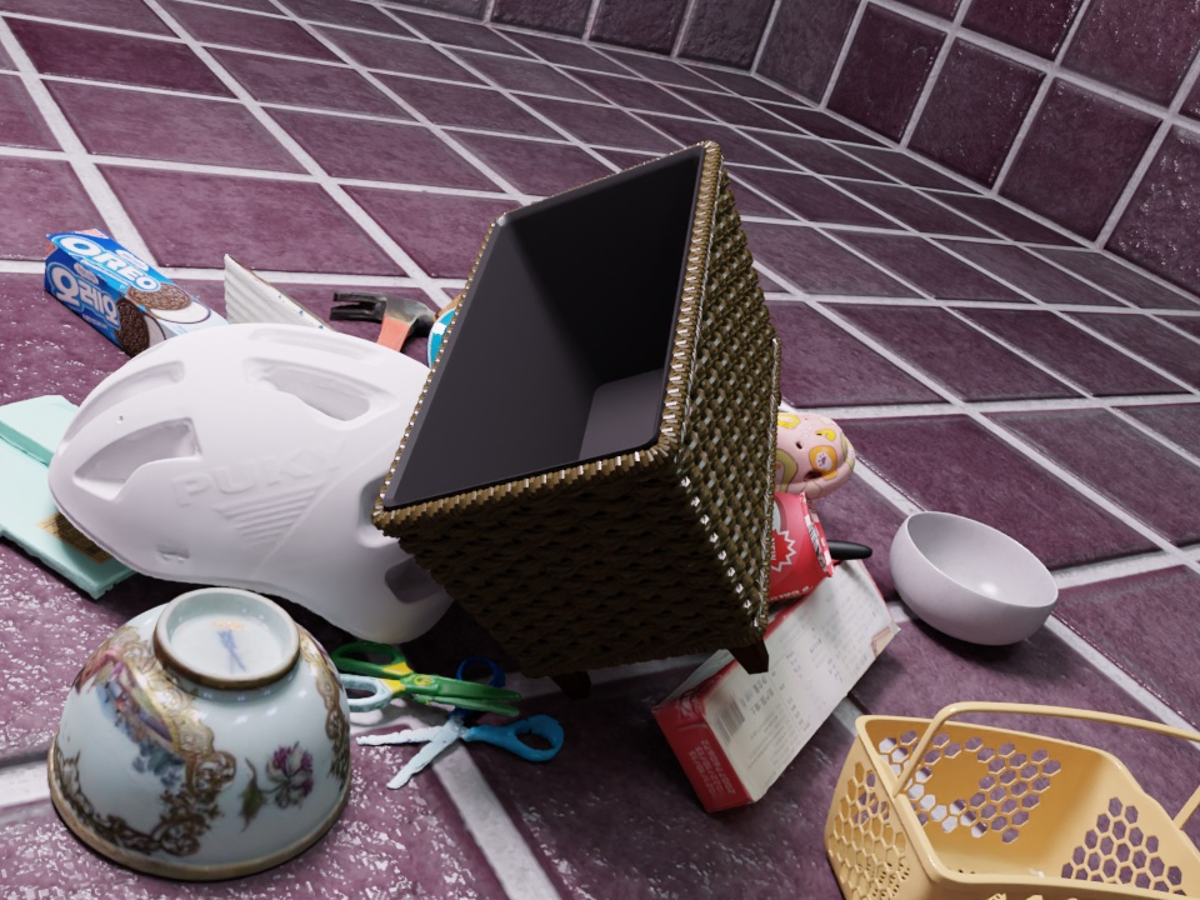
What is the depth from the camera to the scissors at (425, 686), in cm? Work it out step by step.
Edge pixels: (345, 687), (514, 692)
Actual size parallel to the image plane: about 10.3 cm
Apparent size = sqrt((514 - 345)^2 + (692 - 687)^2) = 169 px
Focal length: about 1150 px
Distance from the camera = focal length * actual size / apparent size = 1150 * 10.3 / 169 = 70.1 cm
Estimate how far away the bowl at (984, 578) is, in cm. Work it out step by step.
Edge pixels: (893, 536), (1046, 619)
Actual size parallel to the image plane: about 14.6 cm
Apparent size = sqrt((1046 - 893)^2 + (619 - 536)^2) = 174 px
Distance from the camera = focal length * actual size / apparent size = 1150 * 14.6 / 174 = 96.5 cm
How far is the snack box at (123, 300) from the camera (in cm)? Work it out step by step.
Edge pixels: (48, 235), (184, 333)
Actual size parallel to the image plane: about 14.5 cm
Apparent size = sqrt((184 - 48)^2 + (333 - 235)^2) = 168 px
Distance from the camera = focal length * actual size / apparent size = 1150 * 14.5 / 168 = 99.3 cm
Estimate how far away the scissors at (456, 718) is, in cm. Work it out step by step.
Edge pixels: (358, 743), (564, 733)
Actual size parallel to the image plane: about 12.6 cm
Apparent size = sqrt((564 - 358)^2 + (743 - 733)^2) = 206 px
Distance from the camera = focal length * actual size / apparent size = 1150 * 12.6 / 206 = 70.3 cm
